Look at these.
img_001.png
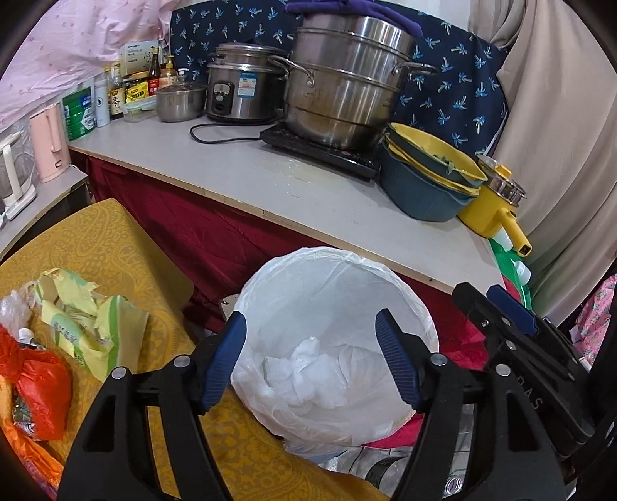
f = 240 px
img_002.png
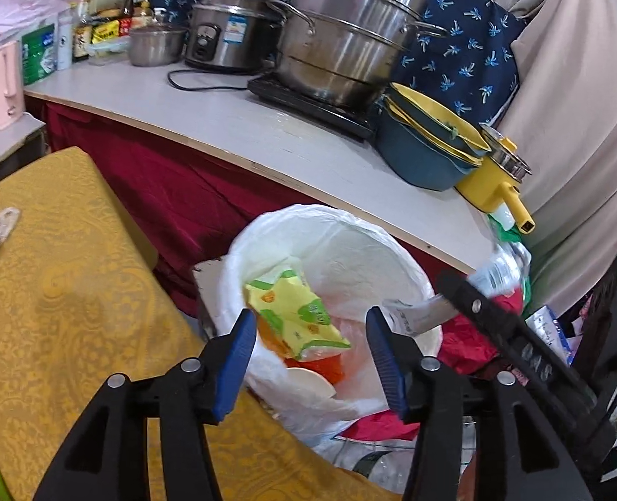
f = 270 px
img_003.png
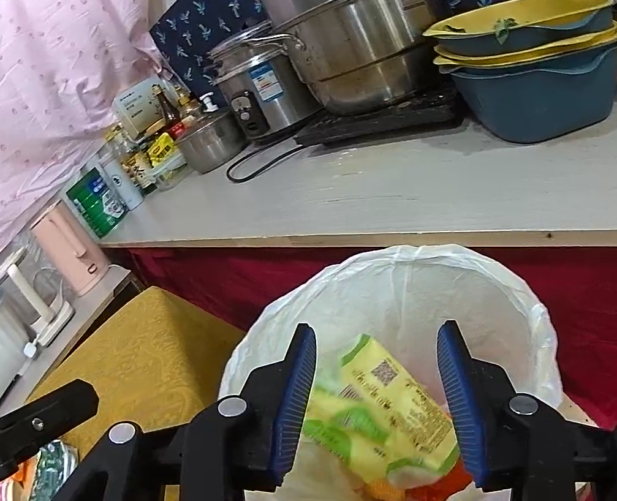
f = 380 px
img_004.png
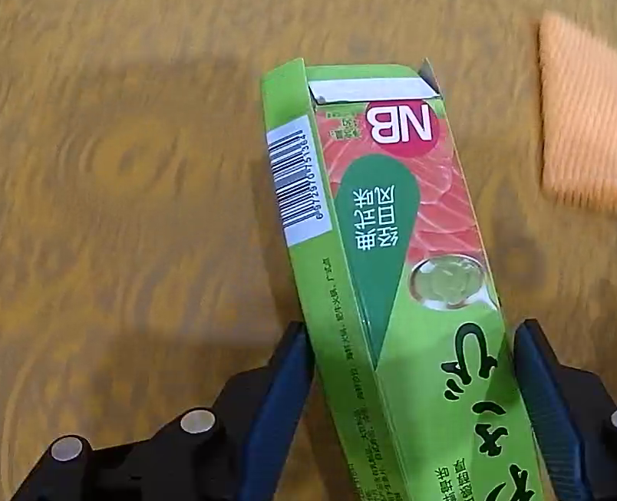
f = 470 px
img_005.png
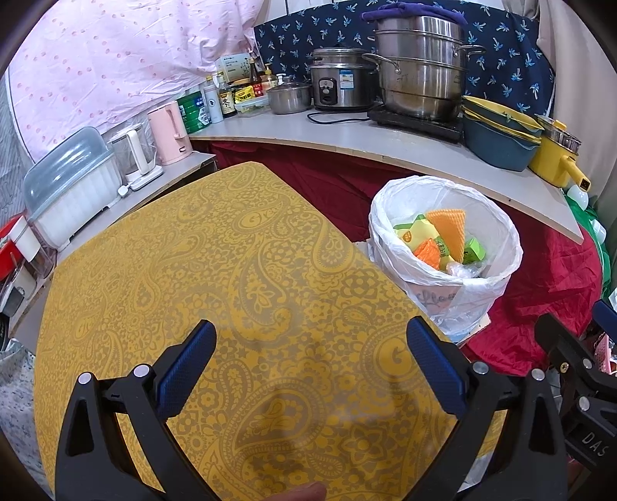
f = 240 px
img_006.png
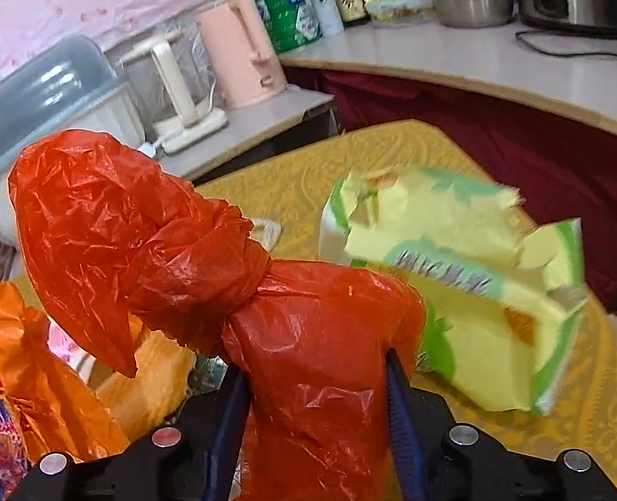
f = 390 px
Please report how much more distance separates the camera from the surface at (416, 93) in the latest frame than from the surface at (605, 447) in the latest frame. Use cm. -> Roughly 45.7 centimeters
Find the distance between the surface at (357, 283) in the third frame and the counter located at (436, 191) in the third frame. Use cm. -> Roughly 12.2 centimeters
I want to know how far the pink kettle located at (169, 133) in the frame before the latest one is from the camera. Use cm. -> Roughly 70.5 centimeters
